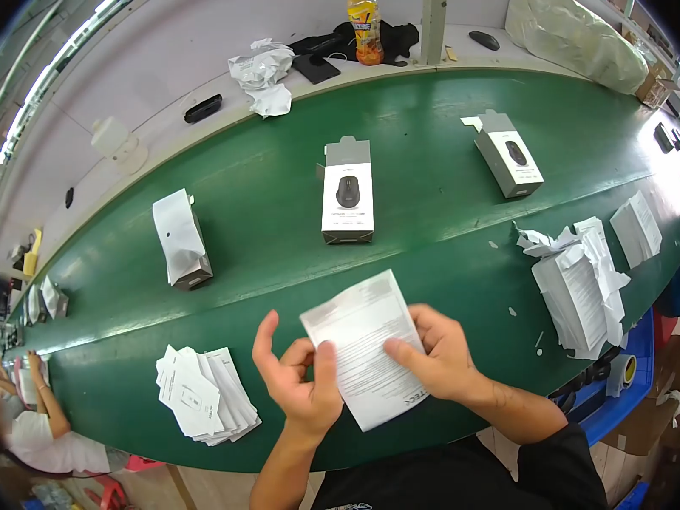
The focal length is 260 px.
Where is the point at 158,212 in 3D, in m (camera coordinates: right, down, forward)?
(-0.310, -0.076, 0.366)

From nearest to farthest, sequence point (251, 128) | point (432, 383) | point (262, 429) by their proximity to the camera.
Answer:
point (432, 383) → point (262, 429) → point (251, 128)

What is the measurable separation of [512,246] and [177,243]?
522 mm

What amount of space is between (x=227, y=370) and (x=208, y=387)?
0.06m

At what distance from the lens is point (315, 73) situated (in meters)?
0.51

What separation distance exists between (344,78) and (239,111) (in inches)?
9.90

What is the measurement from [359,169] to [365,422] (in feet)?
1.10

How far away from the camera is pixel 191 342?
1.244ft

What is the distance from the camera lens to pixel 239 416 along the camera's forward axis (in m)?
0.31

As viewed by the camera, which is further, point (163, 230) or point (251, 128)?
point (251, 128)

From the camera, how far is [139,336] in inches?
15.60

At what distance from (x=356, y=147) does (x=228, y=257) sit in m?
0.29

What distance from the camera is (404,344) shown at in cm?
24.2

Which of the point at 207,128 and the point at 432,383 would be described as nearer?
the point at 432,383

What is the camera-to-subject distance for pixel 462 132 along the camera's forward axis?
42.5 centimetres

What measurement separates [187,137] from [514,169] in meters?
0.71

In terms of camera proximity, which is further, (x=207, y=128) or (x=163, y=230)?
(x=207, y=128)

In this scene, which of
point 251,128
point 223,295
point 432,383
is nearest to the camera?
point 432,383

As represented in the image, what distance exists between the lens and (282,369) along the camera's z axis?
218 mm

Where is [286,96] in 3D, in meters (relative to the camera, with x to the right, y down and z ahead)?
(-0.117, -0.350, 0.491)

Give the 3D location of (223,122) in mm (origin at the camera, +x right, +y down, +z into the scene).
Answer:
(-273, -316, 516)

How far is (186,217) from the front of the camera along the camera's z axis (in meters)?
0.37

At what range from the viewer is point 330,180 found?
378 mm
